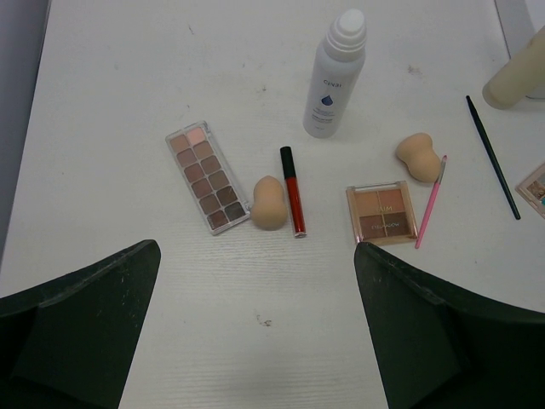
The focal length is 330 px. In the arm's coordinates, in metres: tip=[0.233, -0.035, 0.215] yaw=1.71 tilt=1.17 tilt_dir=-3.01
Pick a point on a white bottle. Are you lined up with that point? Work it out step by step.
White bottle: pixel (339, 59)
Going straight down, the gripper lands at: (261, 283)
Error right in the picture ≈ 0.062 m
Error up in the picture ≈ 0.167 m
Picture right, in the arm's axes = (cos(yaw), sin(yaw)) = (cos(1.71), sin(1.71)) = (-0.139, 0.990)
Picture up, in the arm's axes = (-sin(yaw), cos(yaw)) = (-0.990, -0.139)
Move = error right × picture right + error up × picture up = 0.062 × (-0.139, 0.990) + 0.167 × (-0.990, -0.139) = (-0.174, 0.038) m
New position = tip + move = (0.233, -0.035) + (-0.174, 0.038) = (0.059, 0.003) m
Distance to move = √((-0.174)² + 0.038²) = 0.178 m
Lined up (within 0.02 m)? 0.178 ≥ 0.02, so no
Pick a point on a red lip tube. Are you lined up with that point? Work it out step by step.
Red lip tube: pixel (300, 232)
Going straight down, the gripper lands at: (261, 283)
Error right in the picture ≈ 0.040 m
Error up in the picture ≈ 0.052 m
Picture right, in the arm's axes = (cos(yaw), sin(yaw)) = (cos(1.71), sin(1.71)) = (-0.139, 0.990)
Picture up, in the arm's axes = (-sin(yaw), cos(yaw)) = (-0.990, -0.139)
Move = error right × picture right + error up × picture up = 0.040 × (-0.139, 0.990) + 0.052 × (-0.990, -0.139) = (-0.057, 0.032) m
New position = tip + move = (0.233, -0.035) + (-0.057, 0.032) = (0.176, -0.003) m
Distance to move = √((-0.057)² + 0.032²) = 0.065 m
Lined up (within 0.02 m)? 0.065 ≥ 0.02, so no
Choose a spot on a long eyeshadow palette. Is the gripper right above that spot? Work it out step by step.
Long eyeshadow palette: pixel (213, 185)
Going straight down, the gripper lands at: (261, 283)
Error right in the picture ≈ -0.056 m
Error up in the picture ≈ 0.106 m
Picture right, in the arm's axes = (cos(yaw), sin(yaw)) = (cos(1.71), sin(1.71)) = (-0.139, 0.990)
Picture up, in the arm's axes = (-sin(yaw), cos(yaw)) = (-0.990, -0.139)
Move = error right × picture right + error up × picture up = -0.056 × (-0.139, 0.990) + 0.106 × (-0.990, -0.139) = (-0.097, -0.070) m
New position = tip + move = (0.233, -0.035) + (-0.097, -0.070) = (0.136, -0.105) m
Distance to move = √((-0.097)² + (-0.070)²) = 0.120 m
Lined up (within 0.02 m)? 0.120 ≥ 0.02, so no
